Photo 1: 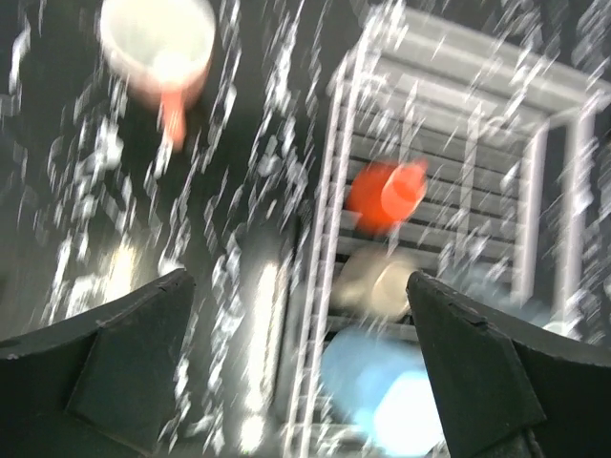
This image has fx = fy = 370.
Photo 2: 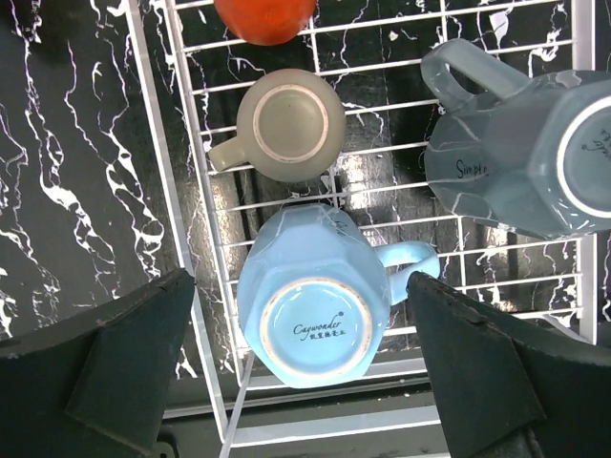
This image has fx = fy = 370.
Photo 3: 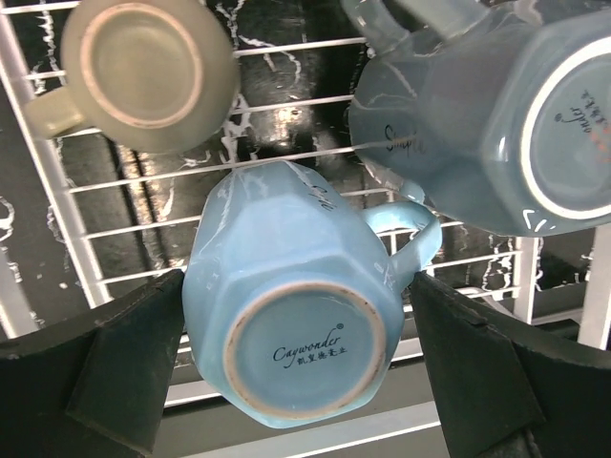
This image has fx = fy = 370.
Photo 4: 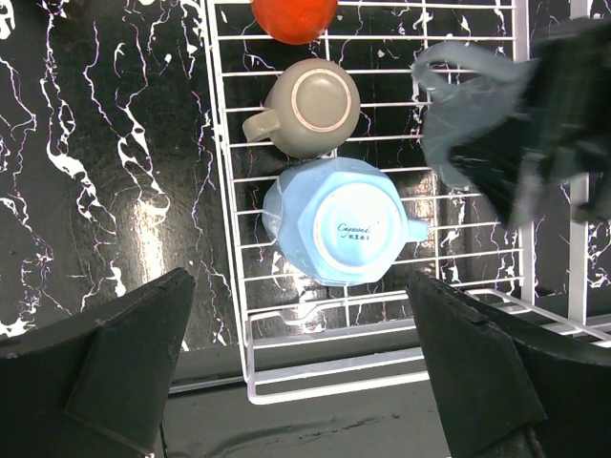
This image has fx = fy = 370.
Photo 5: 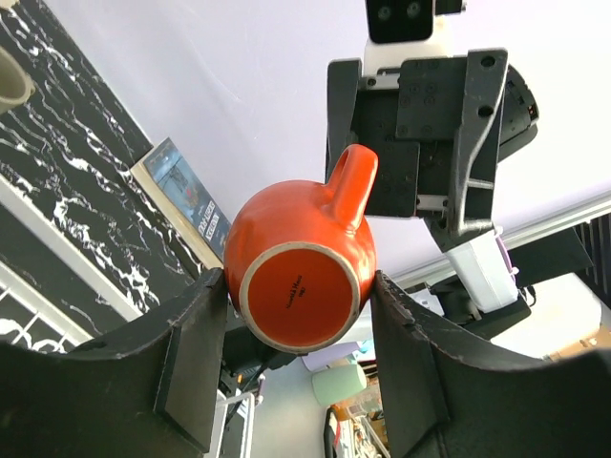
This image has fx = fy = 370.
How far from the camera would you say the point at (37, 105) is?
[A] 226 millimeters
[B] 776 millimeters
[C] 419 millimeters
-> C
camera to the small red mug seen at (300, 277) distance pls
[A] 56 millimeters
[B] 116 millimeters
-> B
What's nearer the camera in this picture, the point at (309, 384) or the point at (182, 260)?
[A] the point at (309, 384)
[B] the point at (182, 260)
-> B
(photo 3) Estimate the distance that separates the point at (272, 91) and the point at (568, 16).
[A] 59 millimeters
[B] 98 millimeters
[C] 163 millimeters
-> C
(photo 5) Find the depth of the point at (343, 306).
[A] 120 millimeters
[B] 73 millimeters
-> A
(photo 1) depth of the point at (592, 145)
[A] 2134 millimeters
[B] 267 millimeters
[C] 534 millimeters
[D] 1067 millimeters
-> C
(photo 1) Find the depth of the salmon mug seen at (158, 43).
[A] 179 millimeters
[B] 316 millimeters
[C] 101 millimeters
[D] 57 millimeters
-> B
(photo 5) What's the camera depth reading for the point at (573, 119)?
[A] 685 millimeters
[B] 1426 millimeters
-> A
